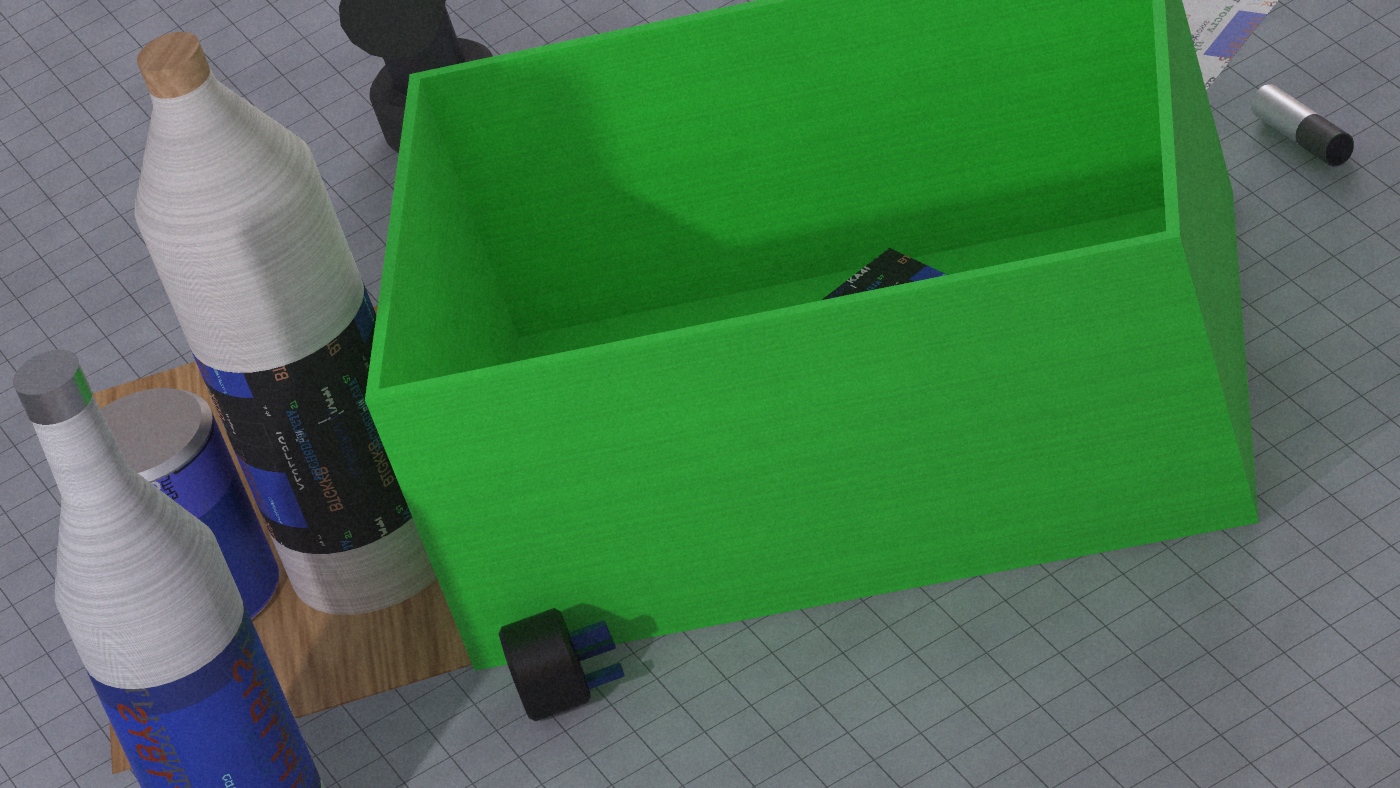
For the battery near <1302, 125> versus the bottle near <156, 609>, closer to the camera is the bottle.
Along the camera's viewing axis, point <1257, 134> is 2.61 m out.
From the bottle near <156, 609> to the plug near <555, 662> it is 0.22 m.
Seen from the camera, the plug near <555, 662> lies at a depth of 2.38 m.
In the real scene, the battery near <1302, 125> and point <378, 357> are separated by 0.51 m, point to point.
